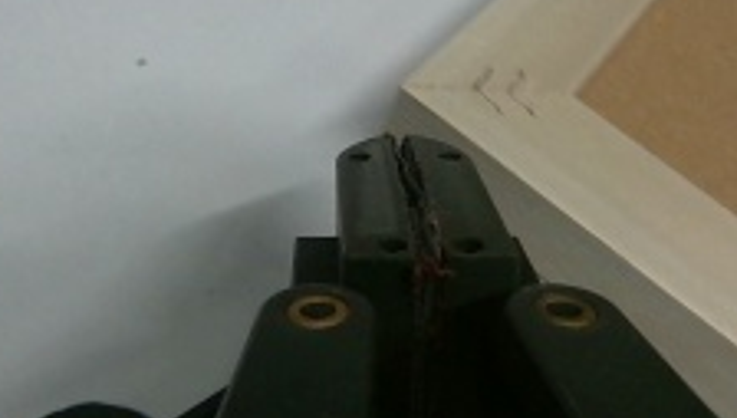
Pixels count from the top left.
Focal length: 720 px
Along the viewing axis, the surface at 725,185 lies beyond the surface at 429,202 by 6.0 centimeters.
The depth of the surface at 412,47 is 15.2 centimeters.
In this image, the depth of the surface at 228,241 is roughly 12.2 centimeters.
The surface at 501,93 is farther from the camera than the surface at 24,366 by 2.3 centimeters.
